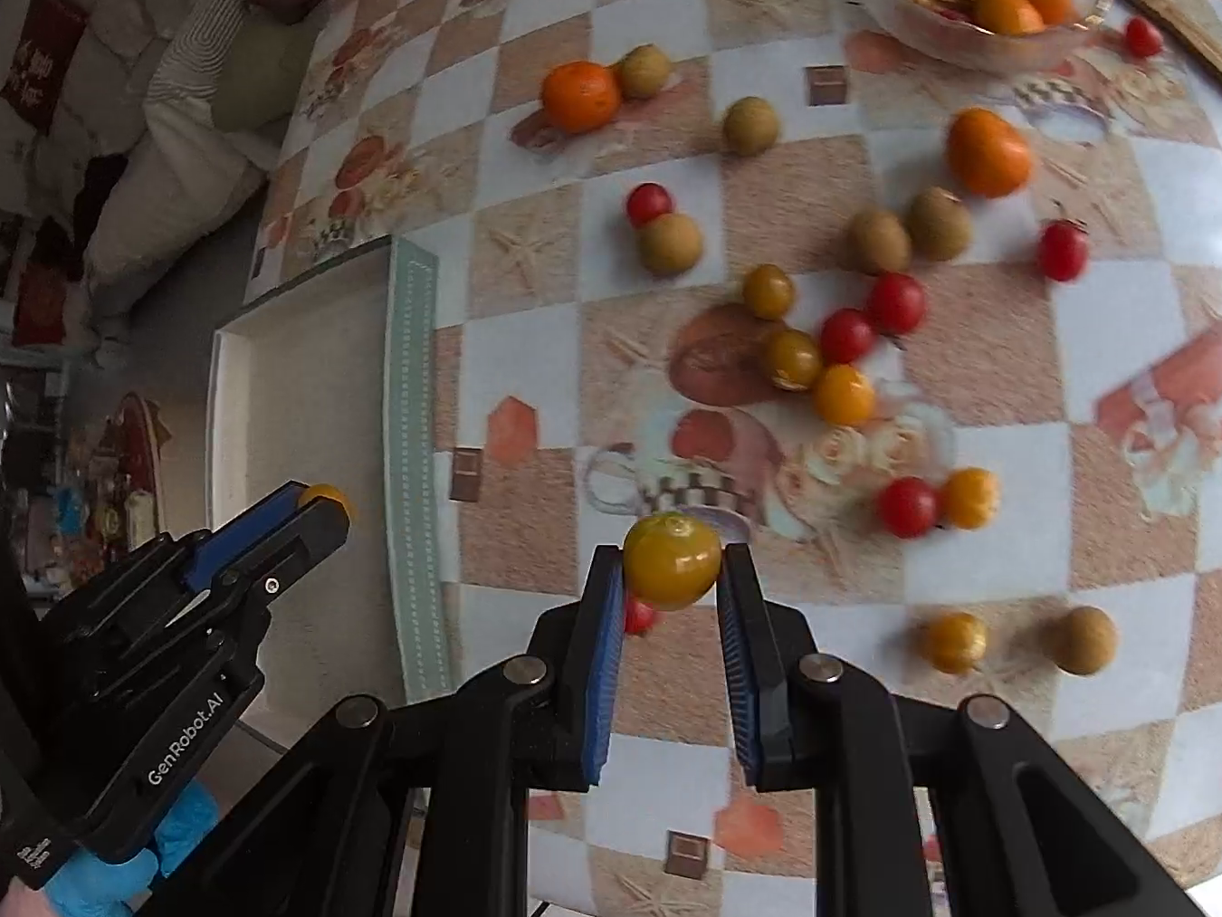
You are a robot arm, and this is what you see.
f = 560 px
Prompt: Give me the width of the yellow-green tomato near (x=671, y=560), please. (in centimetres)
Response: 2 centimetres

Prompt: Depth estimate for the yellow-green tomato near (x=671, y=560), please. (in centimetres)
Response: 11 centimetres

